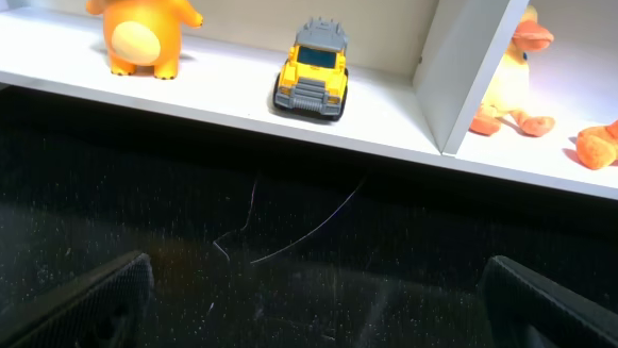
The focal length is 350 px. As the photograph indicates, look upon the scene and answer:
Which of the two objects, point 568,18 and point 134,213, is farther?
point 568,18

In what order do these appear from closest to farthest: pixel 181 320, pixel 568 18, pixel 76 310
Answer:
1. pixel 76 310
2. pixel 181 320
3. pixel 568 18

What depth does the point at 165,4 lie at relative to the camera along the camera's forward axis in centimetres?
29.4

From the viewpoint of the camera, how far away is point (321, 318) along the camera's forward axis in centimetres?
25.4

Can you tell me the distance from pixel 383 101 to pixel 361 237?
14.7 centimetres

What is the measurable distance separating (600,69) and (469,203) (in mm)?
208

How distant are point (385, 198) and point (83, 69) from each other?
0.334 m

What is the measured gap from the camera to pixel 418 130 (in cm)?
32.8

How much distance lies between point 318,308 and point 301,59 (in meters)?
0.201

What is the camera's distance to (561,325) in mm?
70

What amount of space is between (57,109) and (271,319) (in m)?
0.386

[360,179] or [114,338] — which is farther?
[360,179]

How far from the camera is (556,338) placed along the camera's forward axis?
0.070m

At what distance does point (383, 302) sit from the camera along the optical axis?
10.86 inches

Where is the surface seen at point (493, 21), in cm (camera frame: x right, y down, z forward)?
(12.9, -10.7, 24.4)

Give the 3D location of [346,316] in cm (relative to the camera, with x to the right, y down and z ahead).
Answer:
(2.8, 10.7, 26.0)

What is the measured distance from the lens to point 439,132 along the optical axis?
31.0 centimetres

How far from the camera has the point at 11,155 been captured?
0.338 meters

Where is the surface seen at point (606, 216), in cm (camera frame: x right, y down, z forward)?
(37.3, 5.3, 44.4)

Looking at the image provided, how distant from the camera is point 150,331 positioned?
22.3 centimetres

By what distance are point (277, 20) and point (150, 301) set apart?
1.134 feet

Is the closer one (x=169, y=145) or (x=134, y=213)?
(x=134, y=213)

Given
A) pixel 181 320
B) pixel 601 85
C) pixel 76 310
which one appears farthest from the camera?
pixel 601 85
